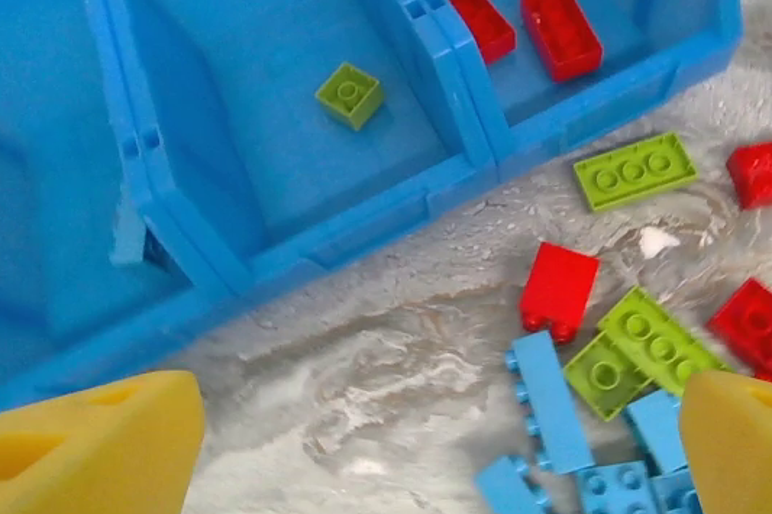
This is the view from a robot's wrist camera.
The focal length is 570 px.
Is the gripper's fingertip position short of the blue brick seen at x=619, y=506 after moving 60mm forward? yes
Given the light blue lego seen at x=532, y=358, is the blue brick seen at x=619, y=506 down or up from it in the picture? down
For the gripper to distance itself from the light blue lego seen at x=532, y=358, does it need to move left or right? left
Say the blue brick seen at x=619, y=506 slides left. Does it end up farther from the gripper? no
